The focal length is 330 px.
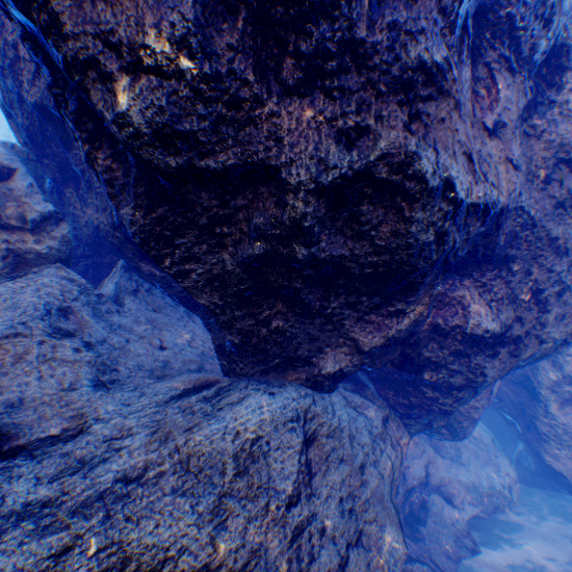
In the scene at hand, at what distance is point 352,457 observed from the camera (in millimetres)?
4007

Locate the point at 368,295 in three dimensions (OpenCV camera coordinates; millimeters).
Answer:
(802, 95, 3264)

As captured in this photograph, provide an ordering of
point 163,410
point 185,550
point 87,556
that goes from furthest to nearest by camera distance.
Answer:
1. point 163,410
2. point 185,550
3. point 87,556

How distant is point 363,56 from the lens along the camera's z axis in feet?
7.08

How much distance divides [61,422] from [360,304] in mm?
2803

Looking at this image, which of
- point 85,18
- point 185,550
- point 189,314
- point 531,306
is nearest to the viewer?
point 85,18

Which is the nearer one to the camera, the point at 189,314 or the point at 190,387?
the point at 190,387

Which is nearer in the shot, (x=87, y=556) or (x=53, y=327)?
(x=87, y=556)

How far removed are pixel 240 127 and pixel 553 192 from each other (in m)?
4.00

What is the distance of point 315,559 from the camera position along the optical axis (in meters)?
2.95

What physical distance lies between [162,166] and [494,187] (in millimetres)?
2998

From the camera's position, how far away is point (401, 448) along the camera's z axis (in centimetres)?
518

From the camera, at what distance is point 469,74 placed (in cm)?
300

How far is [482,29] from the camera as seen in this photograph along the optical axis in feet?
11.0

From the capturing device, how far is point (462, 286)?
13.9 feet

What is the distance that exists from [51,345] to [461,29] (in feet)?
15.0

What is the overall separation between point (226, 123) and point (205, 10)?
1.88 ft

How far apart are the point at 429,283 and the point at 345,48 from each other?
2.11 meters

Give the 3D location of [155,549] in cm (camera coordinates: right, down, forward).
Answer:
(-90, 181, 228)

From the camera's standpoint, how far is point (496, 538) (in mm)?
6987

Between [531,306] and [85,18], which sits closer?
[85,18]

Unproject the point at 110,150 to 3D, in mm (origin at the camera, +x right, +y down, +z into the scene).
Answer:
(-1261, -975, 2356)

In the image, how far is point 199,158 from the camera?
2.16 metres
